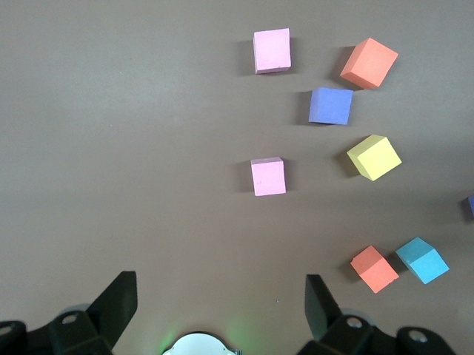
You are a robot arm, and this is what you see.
[request] Estimate the light blue block seen at (x=422, y=259)'s real width, not how big it looks in the image. (in millimeters) Roughly is fine.
[reply] 65 mm.
[request] Tell me the distance between the light blue block seen at (x=422, y=259) and the orange block seen at (x=371, y=265). (in millimeters) Roughly is fine.
[reply] 104 mm.
[request] Along the viewing direction, how far away is the orange block seen at (x=371, y=265), in millimeters? Roughly is fine.
[reply] 595 mm.
